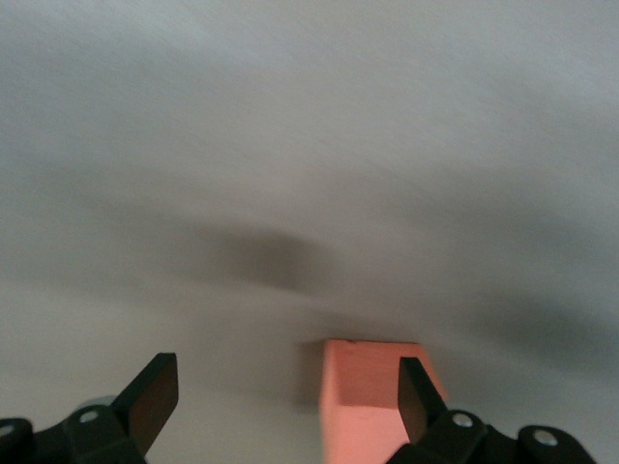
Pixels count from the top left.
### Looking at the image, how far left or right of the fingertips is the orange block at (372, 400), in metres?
Just about 0.041 m to the right.

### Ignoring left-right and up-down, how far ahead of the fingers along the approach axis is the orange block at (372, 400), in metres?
Something like 0.025 m.

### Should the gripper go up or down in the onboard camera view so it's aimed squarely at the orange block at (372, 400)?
Head down to aim at the orange block at (372, 400).

